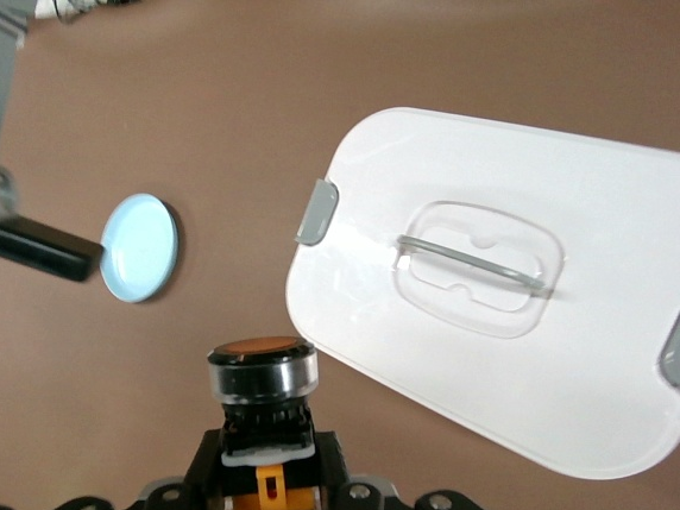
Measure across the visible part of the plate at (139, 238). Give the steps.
Physical span ≈ 18.4 cm
Edge pixels: (136, 301), (142, 194)
Span in pixels = sqrt((142 - 136)^2 + (301 - 194)^2) = 107 px
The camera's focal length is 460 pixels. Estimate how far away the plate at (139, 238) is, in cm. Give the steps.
Depth = focal length * physical span / span in pixels = 460 * 18.4 / 107 = 79.1 cm
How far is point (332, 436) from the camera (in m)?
0.152
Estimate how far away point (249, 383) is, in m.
0.131
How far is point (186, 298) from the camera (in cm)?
72.7
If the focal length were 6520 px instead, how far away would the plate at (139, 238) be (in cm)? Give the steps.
Depth = focal length * physical span / span in pixels = 6520 * 18.4 / 107 = 1121.2 cm
